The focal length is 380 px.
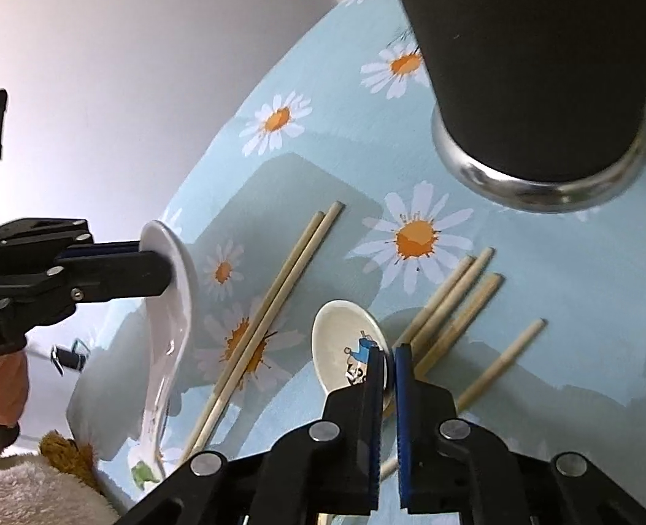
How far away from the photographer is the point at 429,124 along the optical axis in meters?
0.194

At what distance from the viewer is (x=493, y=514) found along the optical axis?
5.0 cm

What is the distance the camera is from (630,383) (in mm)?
102

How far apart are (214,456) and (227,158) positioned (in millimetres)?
235

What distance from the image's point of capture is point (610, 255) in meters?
0.124

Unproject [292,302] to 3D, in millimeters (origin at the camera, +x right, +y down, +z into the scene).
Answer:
(-16, 20, 192)

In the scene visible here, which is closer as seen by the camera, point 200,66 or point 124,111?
point 124,111

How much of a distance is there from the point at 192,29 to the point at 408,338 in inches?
55.07

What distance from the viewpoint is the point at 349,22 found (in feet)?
0.920

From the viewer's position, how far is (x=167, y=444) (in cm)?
19.9

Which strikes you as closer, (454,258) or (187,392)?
(454,258)

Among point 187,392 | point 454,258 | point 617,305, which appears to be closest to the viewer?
point 617,305

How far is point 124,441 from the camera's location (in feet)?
0.721

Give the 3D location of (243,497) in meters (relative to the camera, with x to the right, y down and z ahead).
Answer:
(-0.019, 0.050, 0.069)

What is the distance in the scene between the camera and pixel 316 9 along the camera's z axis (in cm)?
140.1

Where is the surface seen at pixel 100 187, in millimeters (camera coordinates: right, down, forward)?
(-804, -259, 1161)

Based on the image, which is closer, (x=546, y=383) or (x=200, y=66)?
(x=546, y=383)

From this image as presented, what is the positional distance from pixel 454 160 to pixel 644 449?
157 millimetres

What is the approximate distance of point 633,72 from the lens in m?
0.083

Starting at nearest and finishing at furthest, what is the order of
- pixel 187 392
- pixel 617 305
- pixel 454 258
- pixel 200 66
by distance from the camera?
pixel 617 305
pixel 454 258
pixel 187 392
pixel 200 66

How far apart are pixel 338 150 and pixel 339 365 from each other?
5.05 inches

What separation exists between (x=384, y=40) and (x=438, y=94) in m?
0.134

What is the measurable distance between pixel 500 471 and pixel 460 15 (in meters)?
0.121
